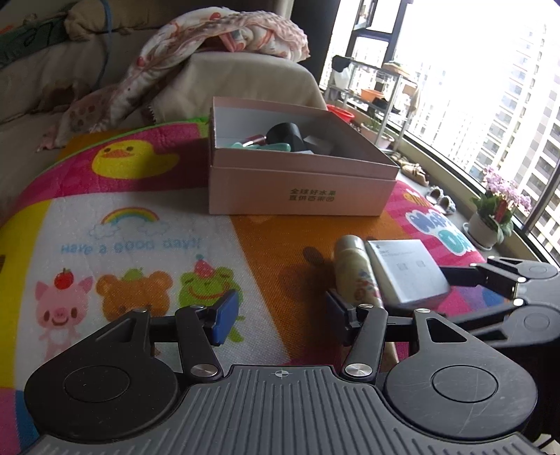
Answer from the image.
Give the depth of the blanket at [257, 42] relative to the camera. [m] Its depth is about 0.430 m.
how far away is the play mat at [140, 224] from the camera in this shot
[m] 0.210 m or so.
How far is the black cylinder at [285, 133] from where the picture was taken? [m] 0.329 m, roughly.
Tell me the distance from the viewpoint to the flower pot at [490, 221]. [m] Somewhere near 1.256 m.
Give me the depth of the pink cardboard box at [301, 189]. [m] I'd estimate 0.246 m.
whats closer to the camera the metal rack at [378, 91] or the cream bottle at [354, 277] The cream bottle, it seems.
Please verify whether the lens is less than 0.5 m from the surface at [298, 132]. yes
